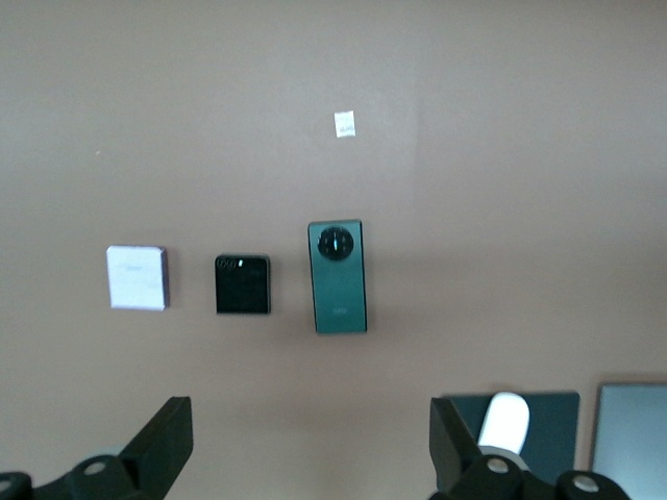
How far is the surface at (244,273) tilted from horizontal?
1 deg

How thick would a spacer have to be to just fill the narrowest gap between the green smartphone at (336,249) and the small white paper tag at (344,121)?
4 in

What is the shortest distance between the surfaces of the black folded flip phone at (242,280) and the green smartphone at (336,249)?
2 in

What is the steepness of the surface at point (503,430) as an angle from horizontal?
5 deg

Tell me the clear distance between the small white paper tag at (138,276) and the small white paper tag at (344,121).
11 in

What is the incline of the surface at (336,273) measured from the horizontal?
5 deg

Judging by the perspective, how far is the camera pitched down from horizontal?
80 deg

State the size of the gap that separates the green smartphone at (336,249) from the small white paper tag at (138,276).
8 in

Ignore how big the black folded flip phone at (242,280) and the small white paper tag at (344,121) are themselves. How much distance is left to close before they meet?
7 in

